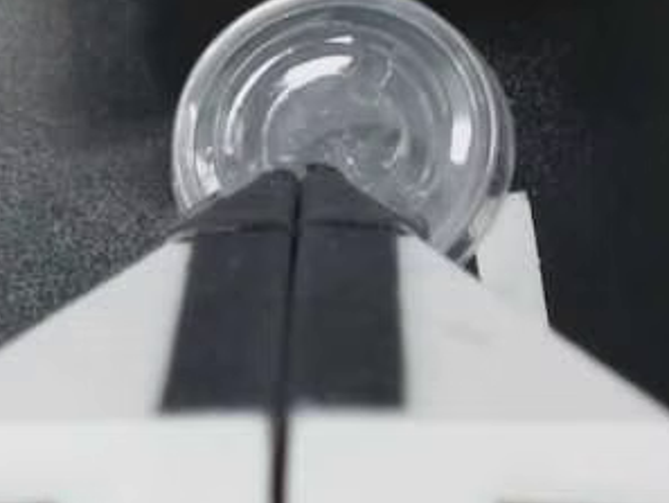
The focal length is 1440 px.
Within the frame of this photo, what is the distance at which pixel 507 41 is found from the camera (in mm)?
227

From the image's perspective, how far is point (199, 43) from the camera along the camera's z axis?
233mm

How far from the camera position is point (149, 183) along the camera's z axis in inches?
9.03

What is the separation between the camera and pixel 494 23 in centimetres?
22.8

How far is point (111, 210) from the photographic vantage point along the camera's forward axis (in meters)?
0.23

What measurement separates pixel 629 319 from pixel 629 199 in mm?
18

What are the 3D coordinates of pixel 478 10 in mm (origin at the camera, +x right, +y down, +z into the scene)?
(23, -38, 228)

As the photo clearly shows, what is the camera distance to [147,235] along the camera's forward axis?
227 millimetres

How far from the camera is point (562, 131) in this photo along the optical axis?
0.22 metres

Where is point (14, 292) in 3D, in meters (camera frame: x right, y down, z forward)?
(-0.051, 0.007, 0.229)

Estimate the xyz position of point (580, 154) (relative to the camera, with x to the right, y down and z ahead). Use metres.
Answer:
(0.038, -0.015, 0.221)

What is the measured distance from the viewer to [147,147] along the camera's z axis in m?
0.23

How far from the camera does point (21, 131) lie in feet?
0.77
